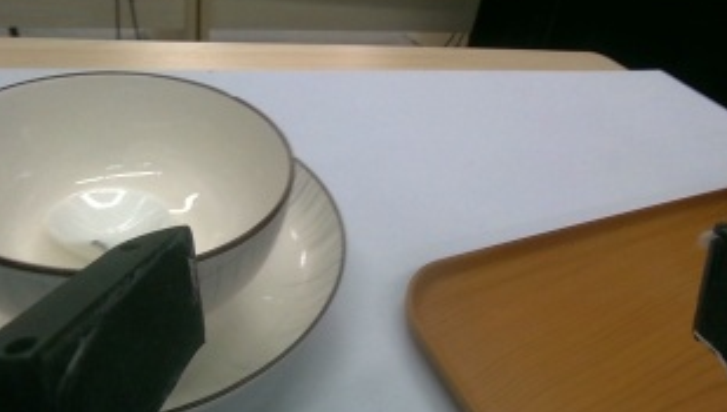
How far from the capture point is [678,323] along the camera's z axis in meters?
0.274

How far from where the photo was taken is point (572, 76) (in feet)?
1.861

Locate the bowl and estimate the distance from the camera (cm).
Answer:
(99,180), 21.8 cm

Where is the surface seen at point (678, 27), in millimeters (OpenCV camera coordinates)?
(732, -415, 1132)

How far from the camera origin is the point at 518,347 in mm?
239

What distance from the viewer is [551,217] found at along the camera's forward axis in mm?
336

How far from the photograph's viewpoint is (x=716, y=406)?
23.2 centimetres

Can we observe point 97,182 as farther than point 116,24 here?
No

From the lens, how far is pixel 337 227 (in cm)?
23.8

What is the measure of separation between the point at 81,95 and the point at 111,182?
0.036m

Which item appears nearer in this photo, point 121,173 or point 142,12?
point 121,173

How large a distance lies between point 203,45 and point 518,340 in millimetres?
373

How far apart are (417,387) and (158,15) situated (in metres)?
1.382

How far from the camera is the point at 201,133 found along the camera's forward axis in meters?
0.225

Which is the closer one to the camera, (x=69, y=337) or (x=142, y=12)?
(x=69, y=337)

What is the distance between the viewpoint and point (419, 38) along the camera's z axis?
72.02 inches

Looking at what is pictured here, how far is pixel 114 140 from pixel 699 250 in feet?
1.183

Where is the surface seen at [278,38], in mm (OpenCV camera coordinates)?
(-249, -498, 1545)
